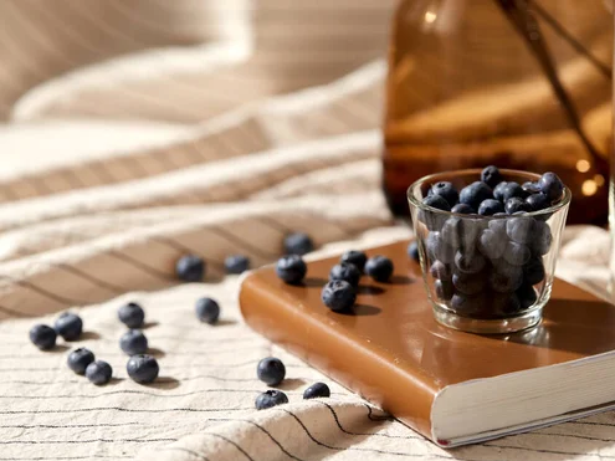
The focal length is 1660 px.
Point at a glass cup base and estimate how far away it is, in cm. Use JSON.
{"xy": [488, 323], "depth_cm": 74.2}
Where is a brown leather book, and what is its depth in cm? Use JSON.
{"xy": [460, 362], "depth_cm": 71.4}
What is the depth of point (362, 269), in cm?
82.6
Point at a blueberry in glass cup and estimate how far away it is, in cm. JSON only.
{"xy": [488, 245], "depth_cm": 71.9}
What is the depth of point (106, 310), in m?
0.884
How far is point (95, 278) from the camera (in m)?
0.909
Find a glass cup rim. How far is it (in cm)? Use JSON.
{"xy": [478, 215], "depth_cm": 71.4}
